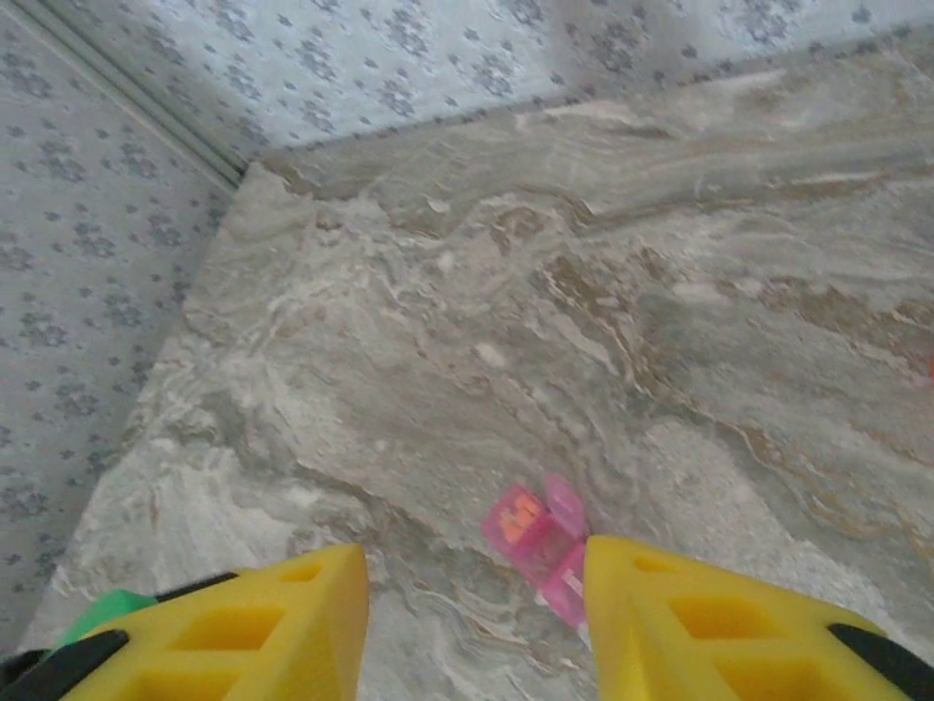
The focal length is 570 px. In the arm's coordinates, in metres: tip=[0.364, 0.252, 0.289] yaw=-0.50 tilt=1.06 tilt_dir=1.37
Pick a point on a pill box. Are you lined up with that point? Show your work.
Pill box: at (537, 544)
Going straight down, the gripper lands at: (712, 649)
Gap right in the picture ≈ -0.086 m
Gap up in the picture ≈ 0.060 m
Picture right, in the arm's axes = (cos(yaw), sin(yaw)) = (cos(-0.50), sin(-0.50)) = (0.878, -0.479)
Picture up, in the arm's axes = (-sin(yaw), cos(yaw)) = (0.479, 0.878)
Move = gap right · picture right + gap up · picture up = -0.086 · (0.878, -0.479) + 0.060 · (0.479, 0.878) = (-0.047, 0.094) m
New position = tip + move = (0.364, 0.252) + (-0.047, 0.094) = (0.317, 0.346) m
Distance to move = √((-0.047)² + 0.094²) = 0.105 m
Lined up (within 0.02 m)? 0.105 ≥ 0.02, so no
